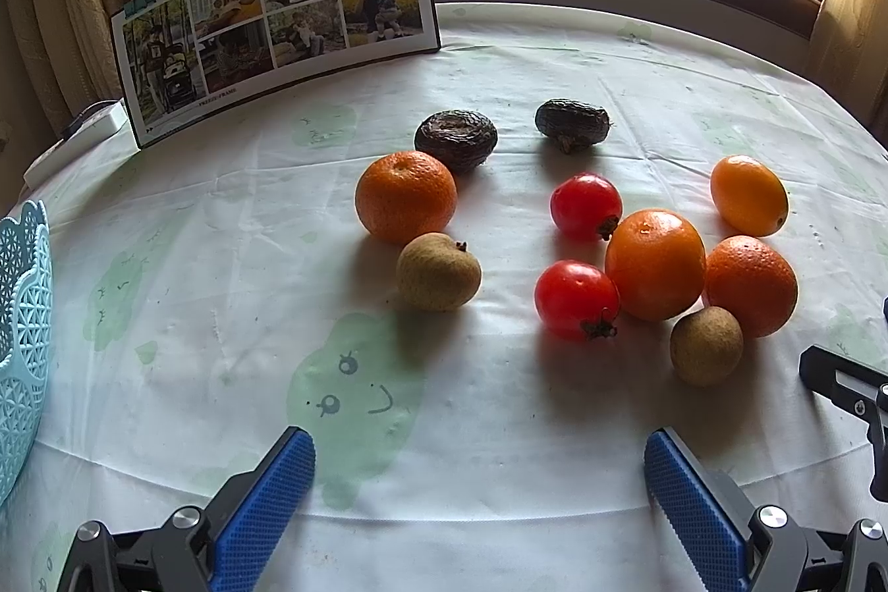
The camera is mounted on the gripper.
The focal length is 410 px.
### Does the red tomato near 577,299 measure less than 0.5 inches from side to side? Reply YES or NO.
NO

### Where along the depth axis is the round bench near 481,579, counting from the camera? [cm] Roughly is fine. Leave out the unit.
9

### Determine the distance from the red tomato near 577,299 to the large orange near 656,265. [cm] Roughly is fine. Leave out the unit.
3

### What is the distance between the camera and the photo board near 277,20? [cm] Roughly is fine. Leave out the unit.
24

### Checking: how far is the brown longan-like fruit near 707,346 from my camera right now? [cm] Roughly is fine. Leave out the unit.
11

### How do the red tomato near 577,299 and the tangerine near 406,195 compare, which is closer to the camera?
red tomato

